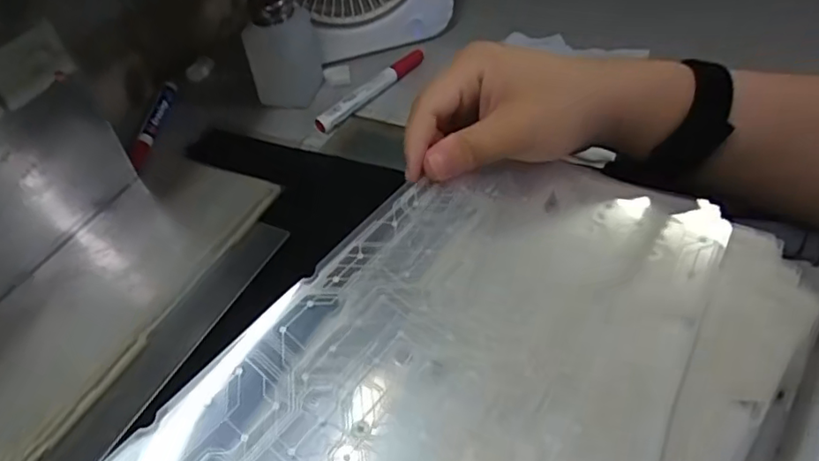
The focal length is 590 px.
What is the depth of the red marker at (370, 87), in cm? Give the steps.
Edge pixels: (317, 130), (422, 50)
True size across the line of sight ~ 12.3 cm
Size in the image = sqrt((422 - 317)**2 + (130 - 50)**2) = 132 px
Depth = focal length * true size / size in the image = 590 * 12.3 / 132 = 55.0 cm
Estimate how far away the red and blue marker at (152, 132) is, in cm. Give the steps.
Edge pixels: (172, 82), (132, 167)
True size across the line of sight ~ 9.2 cm
Size in the image = sqrt((172 - 132)**2 + (167 - 82)**2) = 94 px
Depth = focal length * true size / size in the image = 590 * 9.2 / 94 = 57.7 cm
